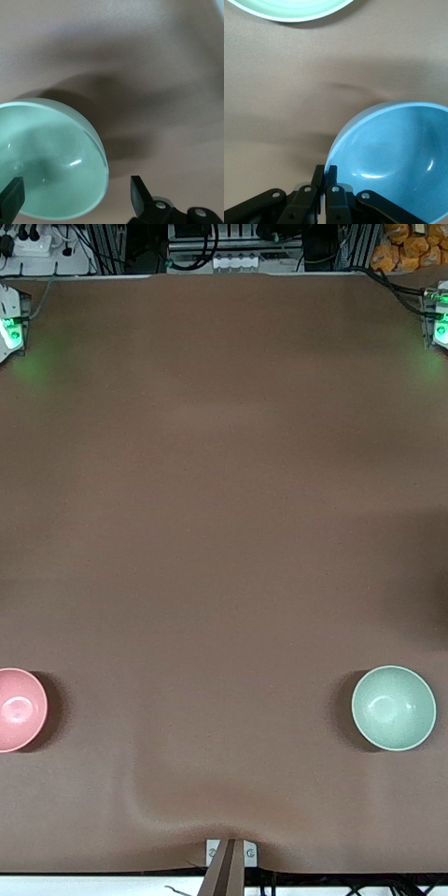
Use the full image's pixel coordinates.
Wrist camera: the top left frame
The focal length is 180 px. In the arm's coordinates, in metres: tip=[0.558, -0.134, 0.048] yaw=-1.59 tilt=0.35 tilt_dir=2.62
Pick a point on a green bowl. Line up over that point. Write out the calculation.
Green bowl: pixel (37, 154)
Where the gripper would land: (85, 151)
Offset right in the picture ≈ -0.062 m
Offset up in the picture ≈ -0.014 m
Picture right, in the arm's axes = (cos(yaw), sin(yaw)) = (cos(-1.59), sin(-1.59)) = (-0.019, -1.000)
Picture up, in the arm's axes = (-sin(yaw), cos(yaw)) = (1.000, -0.019)
Move = offset right × picture right + offset up × picture up = -0.062 × (-0.019, -1.000) + (-0.014) × (1.000, -0.019) = (-0.013, 0.062) m
New position = tip + move = (0.558, -0.134) + (-0.013, 0.062) = (0.545, -0.072) m
Distance to move = √((-0.013)² + 0.062²) = 0.063 m
Lined up already (within 0.02 m)? 0.063 ≥ 0.02, so no
